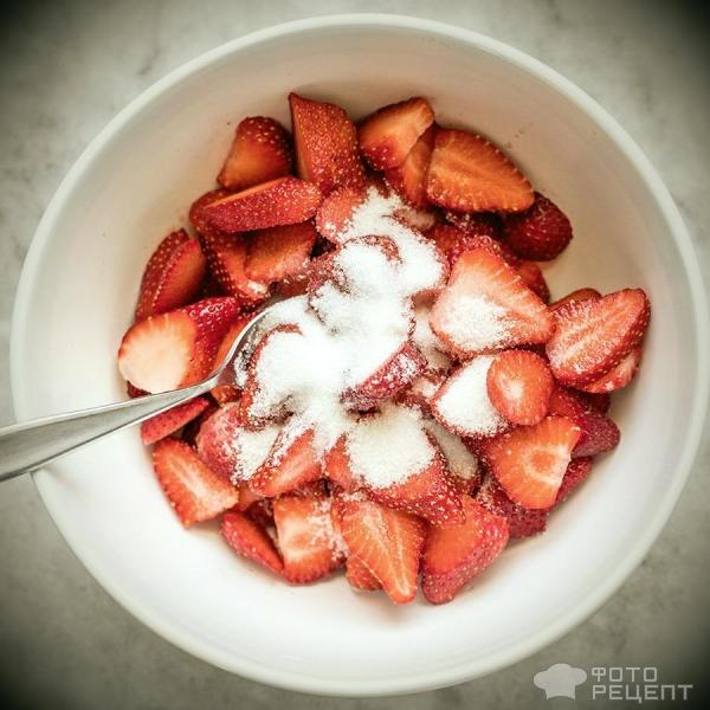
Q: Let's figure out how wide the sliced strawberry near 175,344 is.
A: 0.9 in
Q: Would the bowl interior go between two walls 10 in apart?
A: yes
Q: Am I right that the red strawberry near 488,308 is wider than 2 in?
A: no
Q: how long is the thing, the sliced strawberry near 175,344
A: 1.6 in
